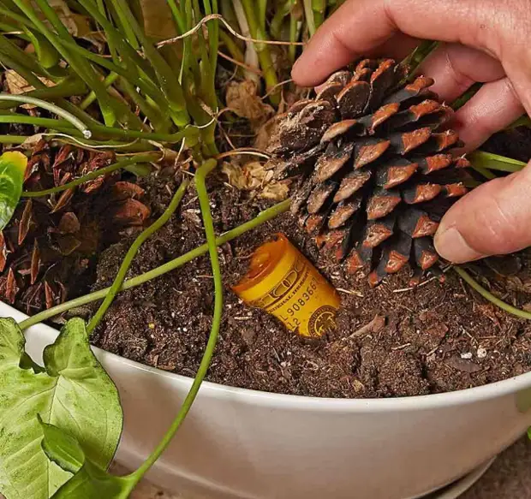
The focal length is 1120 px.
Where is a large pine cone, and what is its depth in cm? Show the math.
Position in the image: (370, 167)
Endpoints: (349, 71), (394, 271)
Span in pixels = sqrt((394 - 349)^2 + (271 - 71)^2) = 205 px
Physical span ≈ 7.5 cm
Distance = focal length * physical span / span in pixels = 1120 * 7.5 / 205 = 41.0 cm
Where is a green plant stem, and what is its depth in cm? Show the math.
Position in the image: (212, 331)
Endpoints: (138, 480), (215, 162)
Span in pixels = sqrt((215 - 138)^2 + (480 - 162)^2) = 327 px
Physical span ≈ 11.5 cm
Distance = focal length * physical span / span in pixels = 1120 * 11.5 / 327 = 39.4 cm
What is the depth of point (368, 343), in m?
0.435
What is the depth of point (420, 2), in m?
0.394
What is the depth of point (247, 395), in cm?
39.1
